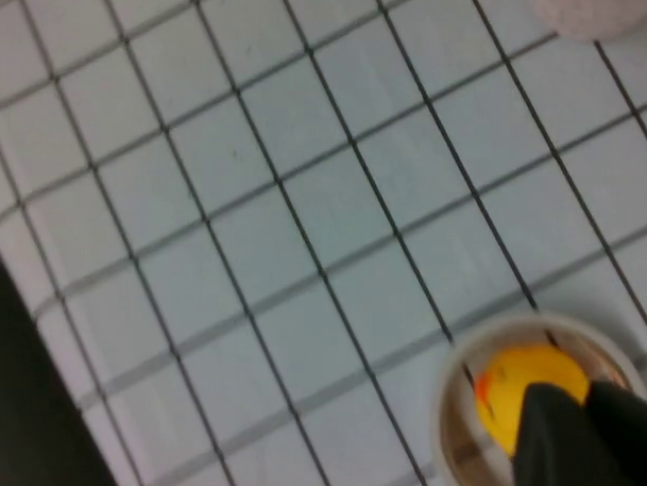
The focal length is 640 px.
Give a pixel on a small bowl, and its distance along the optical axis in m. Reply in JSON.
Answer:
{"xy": [461, 405], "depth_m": 0.301}

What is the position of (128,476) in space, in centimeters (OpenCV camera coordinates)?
(-9.5, 11.3, 31.0)

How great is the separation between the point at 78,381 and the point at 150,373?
0.037 metres

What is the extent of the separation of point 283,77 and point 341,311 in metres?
0.120

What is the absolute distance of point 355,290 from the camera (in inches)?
12.17

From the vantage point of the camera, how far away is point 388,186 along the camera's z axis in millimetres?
313

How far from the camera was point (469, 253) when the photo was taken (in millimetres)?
308

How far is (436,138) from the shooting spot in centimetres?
31.4

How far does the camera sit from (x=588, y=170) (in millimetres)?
308

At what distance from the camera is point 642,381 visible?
0.974ft

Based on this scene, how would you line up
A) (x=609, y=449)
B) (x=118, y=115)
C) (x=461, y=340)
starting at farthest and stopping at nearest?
(x=118, y=115) > (x=461, y=340) > (x=609, y=449)

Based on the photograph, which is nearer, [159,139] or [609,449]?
[609,449]

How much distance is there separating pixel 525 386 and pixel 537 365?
0.053ft

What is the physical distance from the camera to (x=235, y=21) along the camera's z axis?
32.6 cm

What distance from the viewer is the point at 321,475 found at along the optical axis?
0.303m

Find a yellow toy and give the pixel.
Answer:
(517, 387)

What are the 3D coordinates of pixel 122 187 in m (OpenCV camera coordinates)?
(-0.101, -0.028, 0.322)

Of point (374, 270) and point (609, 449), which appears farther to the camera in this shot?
point (374, 270)

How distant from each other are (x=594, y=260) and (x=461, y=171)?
7.3 cm
